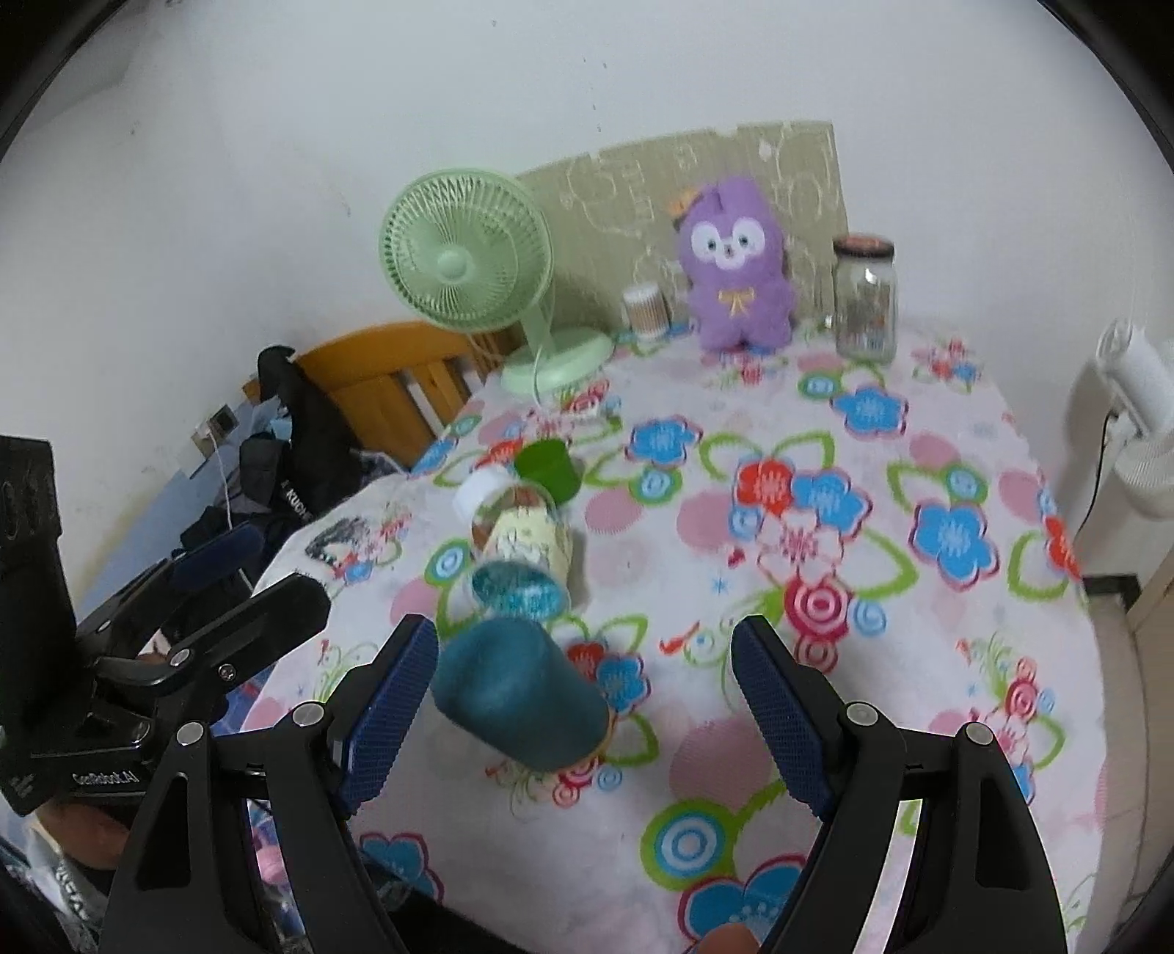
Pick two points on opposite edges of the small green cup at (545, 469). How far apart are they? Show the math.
True size ≈ 6.4 cm
Opposite edges: (534, 442), (561, 505)
Size in pixels = √((561 − 534)² + (505 − 442)²) = 69 px
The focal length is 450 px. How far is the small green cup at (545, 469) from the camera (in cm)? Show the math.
Distance from the camera = focal length × true size / size in pixels = 450 × 6.4 / 69 = 41.7 cm
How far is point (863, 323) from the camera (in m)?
0.400
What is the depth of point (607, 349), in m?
0.625
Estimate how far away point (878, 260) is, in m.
0.344
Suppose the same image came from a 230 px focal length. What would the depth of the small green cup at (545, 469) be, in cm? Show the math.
Distance from the camera = focal length × true size / size in pixels = 230 × 6.4 / 69 = 21.3 cm
